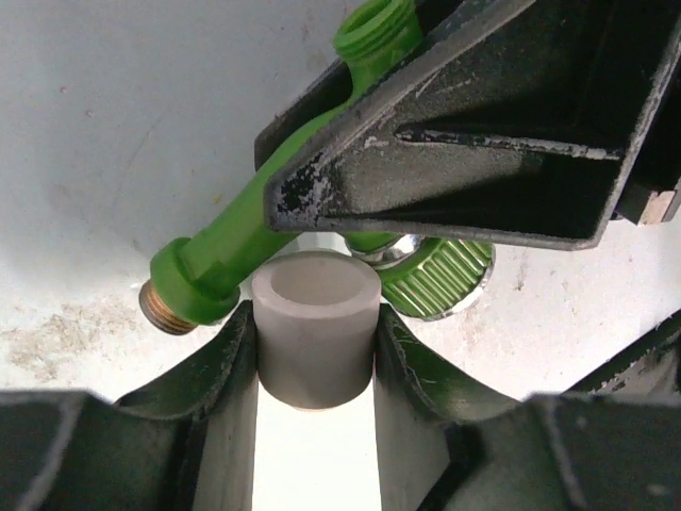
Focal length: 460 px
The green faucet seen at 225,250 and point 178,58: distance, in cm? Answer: 6.1 cm
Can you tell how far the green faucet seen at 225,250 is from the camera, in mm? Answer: 121 mm
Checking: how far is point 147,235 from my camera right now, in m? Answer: 0.143 m
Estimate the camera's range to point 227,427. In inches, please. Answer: 3.2 in
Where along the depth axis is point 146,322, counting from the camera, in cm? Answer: 15.0 cm
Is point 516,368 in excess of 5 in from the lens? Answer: yep
